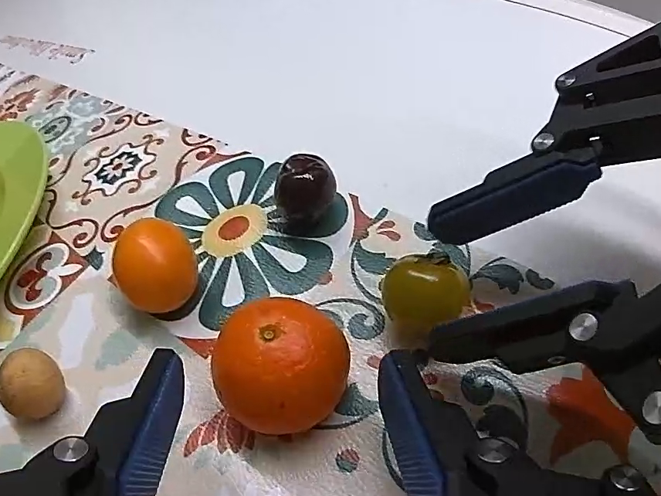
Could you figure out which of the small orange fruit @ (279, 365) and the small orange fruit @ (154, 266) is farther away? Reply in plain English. The small orange fruit @ (154, 266) is the farther one.
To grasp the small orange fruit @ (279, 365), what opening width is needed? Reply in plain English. Looks like 3.8 cm.
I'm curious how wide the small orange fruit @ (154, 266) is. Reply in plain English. My estimate is 3.0 cm.
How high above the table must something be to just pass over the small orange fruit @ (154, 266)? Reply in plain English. Its top is 2.8 cm up.
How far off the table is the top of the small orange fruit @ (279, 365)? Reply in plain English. It reaches 3.4 cm.
